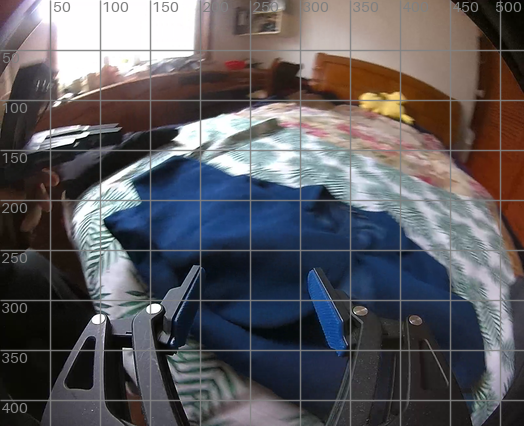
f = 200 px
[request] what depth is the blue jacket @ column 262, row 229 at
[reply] 175 mm.
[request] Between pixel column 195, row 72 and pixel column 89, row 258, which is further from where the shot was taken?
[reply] Pixel column 195, row 72.
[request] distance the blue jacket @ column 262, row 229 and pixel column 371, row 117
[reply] 1470 mm.
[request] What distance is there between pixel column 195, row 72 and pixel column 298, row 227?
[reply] 1431 mm.
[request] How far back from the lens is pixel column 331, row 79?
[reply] 1420 mm.
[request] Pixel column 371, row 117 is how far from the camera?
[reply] 1150 mm.
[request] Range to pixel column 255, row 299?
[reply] 152 mm.
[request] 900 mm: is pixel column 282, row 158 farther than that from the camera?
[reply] No.
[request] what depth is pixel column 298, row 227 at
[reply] 176 mm.
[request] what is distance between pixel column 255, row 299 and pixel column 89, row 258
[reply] 231 mm.
